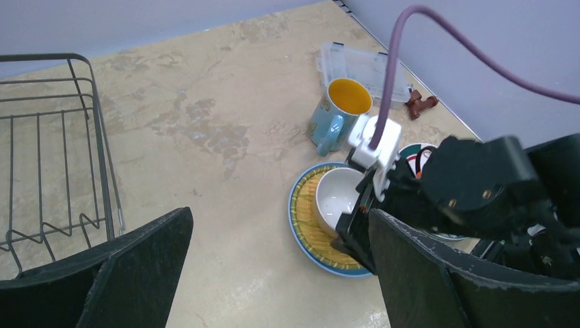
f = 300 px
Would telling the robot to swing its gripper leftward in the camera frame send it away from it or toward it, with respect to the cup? away from it
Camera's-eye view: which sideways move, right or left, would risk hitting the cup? right
